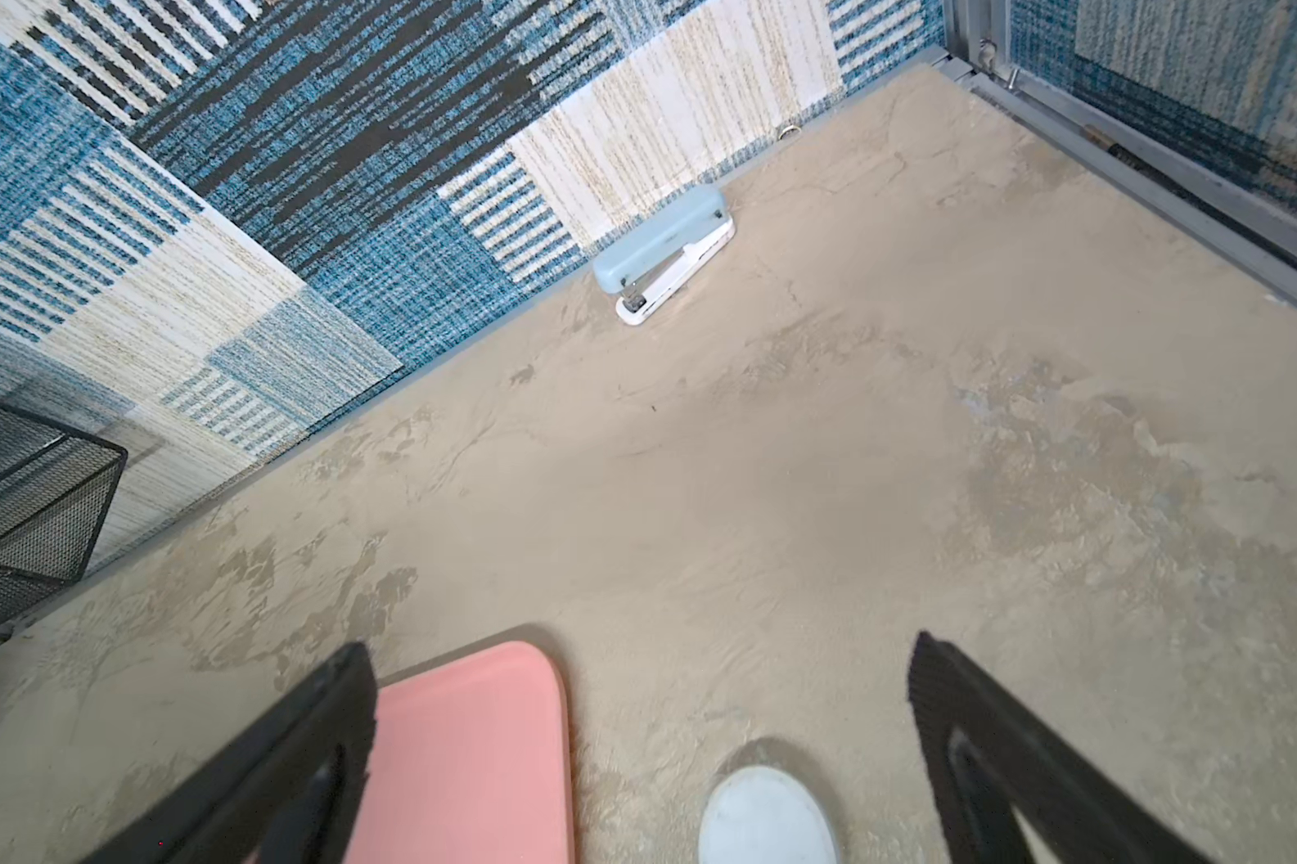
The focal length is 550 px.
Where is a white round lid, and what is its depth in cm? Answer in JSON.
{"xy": [766, 818], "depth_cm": 21.5}
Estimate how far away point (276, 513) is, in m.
0.508
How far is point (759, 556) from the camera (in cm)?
27.9
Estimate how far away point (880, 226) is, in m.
0.358
